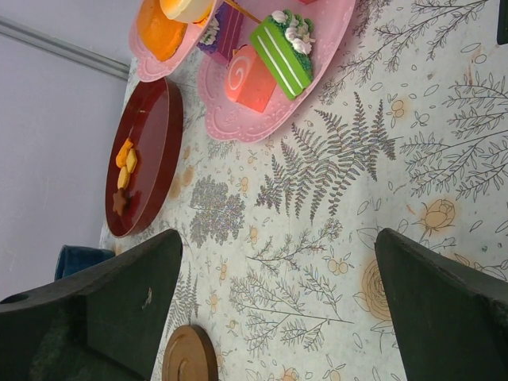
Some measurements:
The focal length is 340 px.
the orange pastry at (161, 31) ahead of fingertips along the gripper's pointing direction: 219 mm
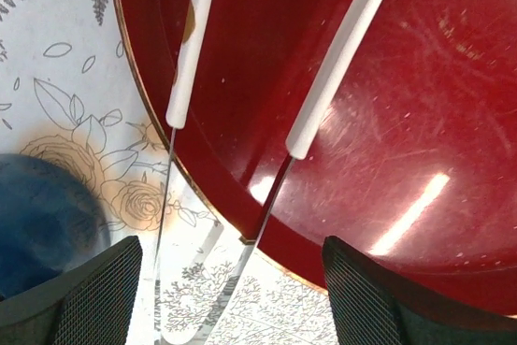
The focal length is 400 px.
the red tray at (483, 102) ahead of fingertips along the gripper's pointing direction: 58 mm
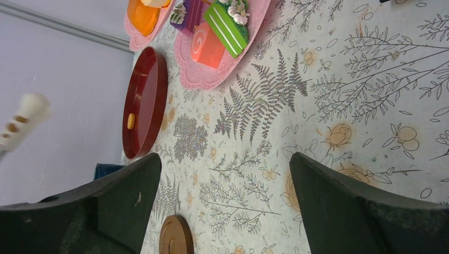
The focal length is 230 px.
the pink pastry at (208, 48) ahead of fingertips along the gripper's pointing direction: 212 mm
